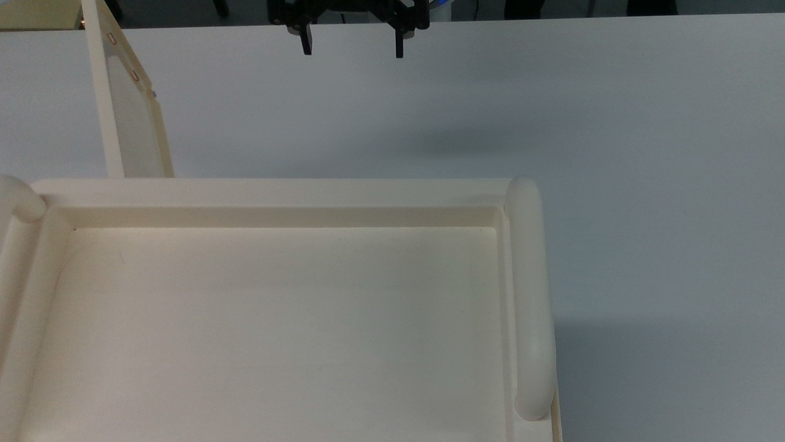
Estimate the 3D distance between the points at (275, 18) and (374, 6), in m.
0.10
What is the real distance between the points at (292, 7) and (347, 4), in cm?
6.0
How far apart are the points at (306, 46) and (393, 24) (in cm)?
9.5
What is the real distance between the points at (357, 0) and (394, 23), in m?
0.05
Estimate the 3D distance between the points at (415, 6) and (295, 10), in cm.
11.7
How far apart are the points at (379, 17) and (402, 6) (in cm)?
3.5
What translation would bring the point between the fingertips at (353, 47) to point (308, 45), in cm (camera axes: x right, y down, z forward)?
-4.2, 0.4, -1.7
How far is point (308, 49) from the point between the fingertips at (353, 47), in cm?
4.7
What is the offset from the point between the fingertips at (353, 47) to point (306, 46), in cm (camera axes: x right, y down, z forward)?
-4.4, 0.5, -1.9
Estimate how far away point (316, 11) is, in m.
0.61
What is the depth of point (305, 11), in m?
0.61
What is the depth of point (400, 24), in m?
0.63
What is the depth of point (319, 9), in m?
0.61
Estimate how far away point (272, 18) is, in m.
0.62
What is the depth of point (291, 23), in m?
0.63
